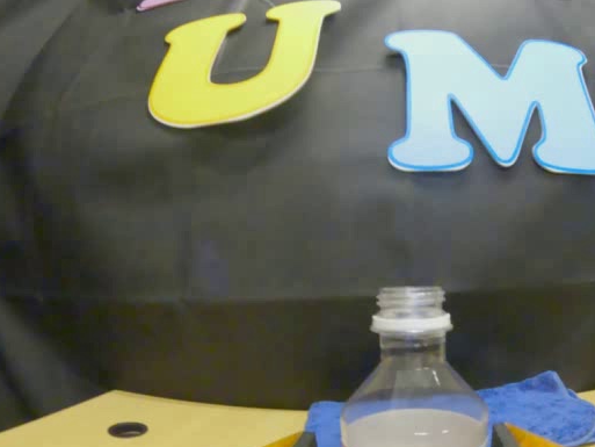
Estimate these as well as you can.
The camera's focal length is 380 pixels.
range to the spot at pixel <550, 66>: 48.4 cm.
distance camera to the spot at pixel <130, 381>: 50.4 cm.
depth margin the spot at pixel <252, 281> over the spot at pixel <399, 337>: 35.5 cm.
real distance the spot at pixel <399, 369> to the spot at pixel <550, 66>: 64.8 cm.
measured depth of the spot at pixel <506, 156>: 46.2 cm.
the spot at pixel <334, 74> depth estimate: 54.0 cm.
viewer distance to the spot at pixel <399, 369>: 13.0 cm.
